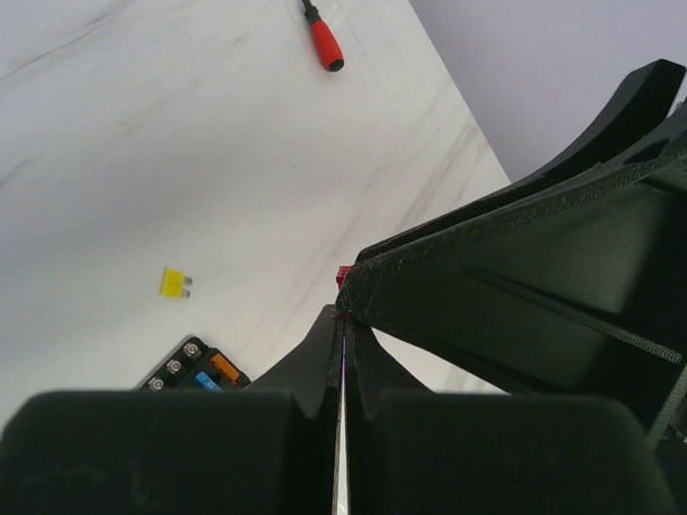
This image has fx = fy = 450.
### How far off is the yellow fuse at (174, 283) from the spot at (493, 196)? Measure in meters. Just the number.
0.234

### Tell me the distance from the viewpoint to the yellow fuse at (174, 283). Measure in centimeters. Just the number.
30.8

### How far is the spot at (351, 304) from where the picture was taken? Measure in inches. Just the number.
4.8

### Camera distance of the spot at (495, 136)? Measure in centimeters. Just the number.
68.9

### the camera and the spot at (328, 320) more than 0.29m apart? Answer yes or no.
No

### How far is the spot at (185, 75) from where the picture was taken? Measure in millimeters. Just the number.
379

